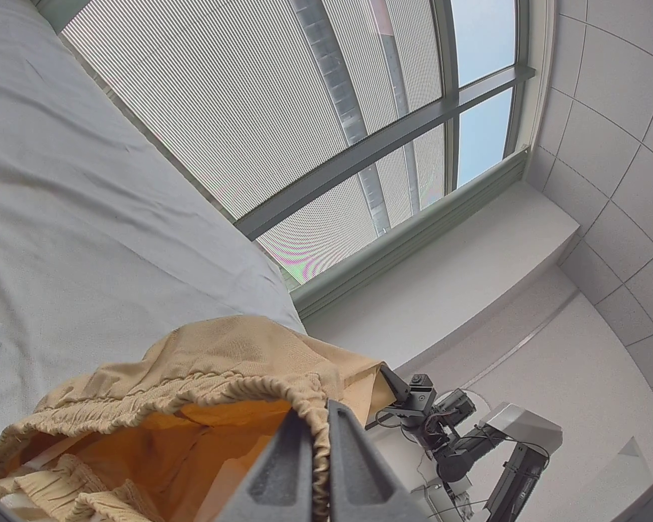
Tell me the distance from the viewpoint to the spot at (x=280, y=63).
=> ~102.7cm.
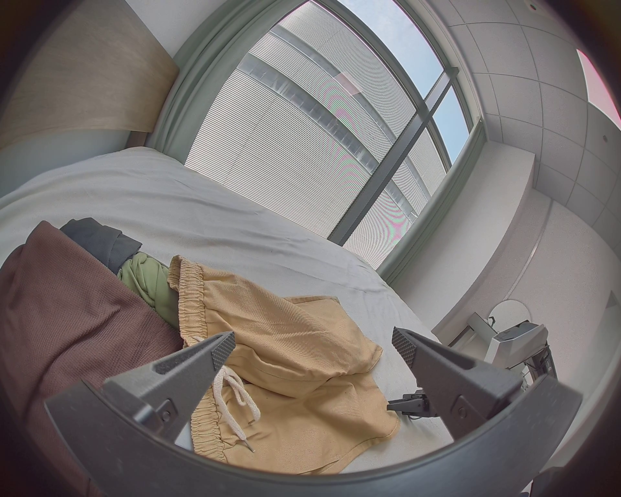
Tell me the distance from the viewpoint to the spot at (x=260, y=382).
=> ~16.2cm.
